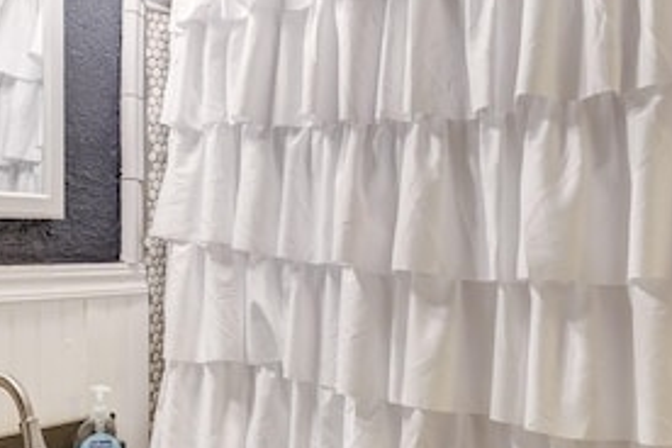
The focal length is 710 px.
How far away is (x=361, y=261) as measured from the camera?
123 cm

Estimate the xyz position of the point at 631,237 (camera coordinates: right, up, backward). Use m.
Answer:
(0.37, -0.01, -1.00)

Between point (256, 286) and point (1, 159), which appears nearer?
point (1, 159)

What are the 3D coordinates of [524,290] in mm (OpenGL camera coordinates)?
(273, -98, -1134)

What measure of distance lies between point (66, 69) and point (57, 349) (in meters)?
0.54

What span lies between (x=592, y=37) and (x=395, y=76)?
0.30 m

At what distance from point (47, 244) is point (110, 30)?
1.53ft

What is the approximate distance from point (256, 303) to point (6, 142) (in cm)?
56

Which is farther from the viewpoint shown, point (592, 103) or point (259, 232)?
point (259, 232)

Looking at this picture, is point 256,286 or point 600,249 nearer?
point 600,249

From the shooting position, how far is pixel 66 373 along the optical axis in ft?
4.20

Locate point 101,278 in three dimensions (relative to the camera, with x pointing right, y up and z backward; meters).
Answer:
(-0.47, -0.11, -1.36)

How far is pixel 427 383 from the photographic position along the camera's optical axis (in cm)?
115

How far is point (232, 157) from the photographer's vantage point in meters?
1.40

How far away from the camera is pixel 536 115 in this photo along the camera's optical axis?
108cm

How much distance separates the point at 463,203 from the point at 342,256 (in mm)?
216

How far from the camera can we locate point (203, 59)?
4.68 feet

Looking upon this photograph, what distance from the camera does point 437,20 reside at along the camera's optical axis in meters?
1.17

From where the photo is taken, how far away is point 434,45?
116 cm

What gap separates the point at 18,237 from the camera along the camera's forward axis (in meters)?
1.20

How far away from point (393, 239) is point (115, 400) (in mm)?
662
